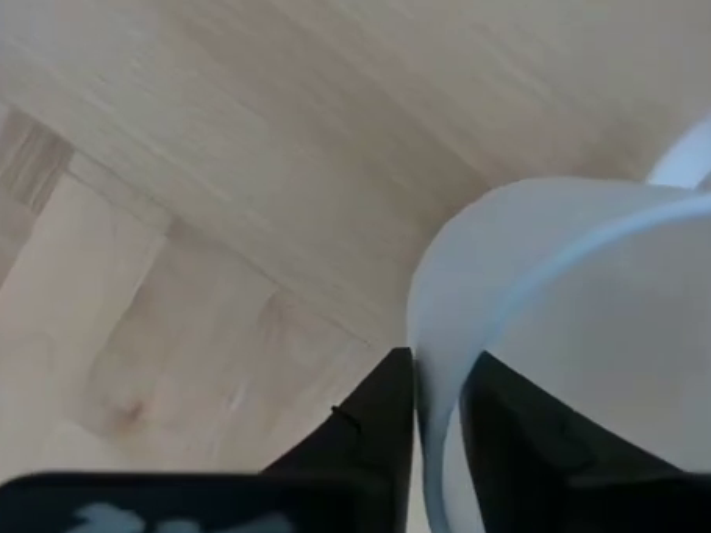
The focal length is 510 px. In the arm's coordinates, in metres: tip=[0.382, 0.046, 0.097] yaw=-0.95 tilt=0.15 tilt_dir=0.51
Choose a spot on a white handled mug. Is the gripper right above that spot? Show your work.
White handled mug: at (680, 302)
Where the gripper would land: (433, 367)
Error right in the picture ~ 0.085 m
Error up in the picture ~ 0.001 m
Picture right, in the arm's axes = (cos(yaw), sin(yaw)) = (cos(-0.95), sin(-0.95)) = (0.582, -0.813)
Picture up, in the arm's axes = (-sin(yaw), cos(yaw)) = (0.813, 0.582)
Move = error right * picture right + error up * picture up = 0.085 * (0.582, -0.813) + 0.001 * (0.813, 0.582) = (0.050, -0.069) m
Goal = tip + move = (0.382, 0.046) + (0.050, -0.069) = (0.432, -0.023) m
Distance to move = sqrt(0.050**2 + (-0.069)**2) = 0.085 m
Lined up (within 0.02 m)? 0.085 >= 0.02, so no
